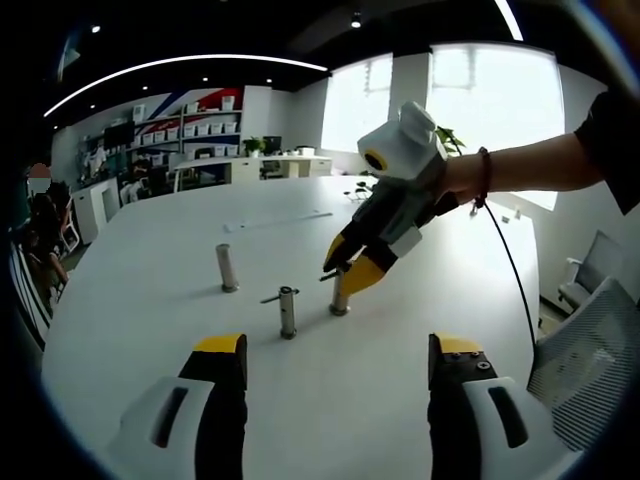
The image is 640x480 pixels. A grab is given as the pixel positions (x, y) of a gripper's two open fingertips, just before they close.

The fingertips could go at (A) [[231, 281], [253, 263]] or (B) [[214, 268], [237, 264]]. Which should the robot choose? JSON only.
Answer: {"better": "B", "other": "misses"}

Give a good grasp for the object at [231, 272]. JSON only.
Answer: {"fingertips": [[211, 269], [240, 264]]}

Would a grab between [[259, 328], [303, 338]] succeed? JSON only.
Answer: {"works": false, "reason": "misses"}

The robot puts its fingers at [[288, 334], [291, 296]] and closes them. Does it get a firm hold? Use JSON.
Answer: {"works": true}

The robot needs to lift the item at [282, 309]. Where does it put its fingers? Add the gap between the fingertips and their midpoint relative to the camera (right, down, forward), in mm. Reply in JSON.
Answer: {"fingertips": [[267, 310], [308, 316]], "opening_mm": 43, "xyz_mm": [-46, 70, 202]}

